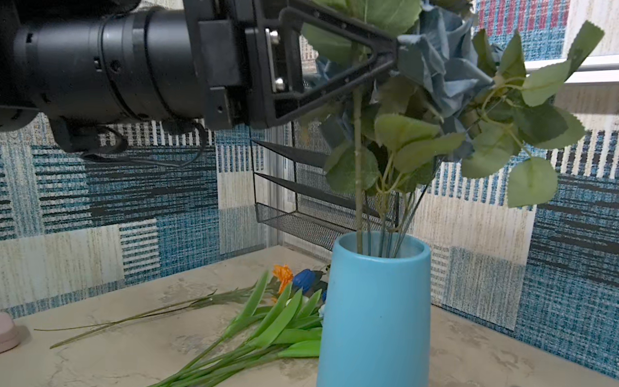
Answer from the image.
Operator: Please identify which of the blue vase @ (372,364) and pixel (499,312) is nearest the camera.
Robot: The blue vase @ (372,364).
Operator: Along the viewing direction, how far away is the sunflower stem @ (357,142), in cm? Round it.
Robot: 21cm.
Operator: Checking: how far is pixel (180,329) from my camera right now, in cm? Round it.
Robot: 53cm.
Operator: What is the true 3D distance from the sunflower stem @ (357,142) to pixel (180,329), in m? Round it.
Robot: 0.46m.
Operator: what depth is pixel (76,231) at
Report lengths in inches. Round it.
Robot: 27in.
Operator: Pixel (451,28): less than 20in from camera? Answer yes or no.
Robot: Yes.
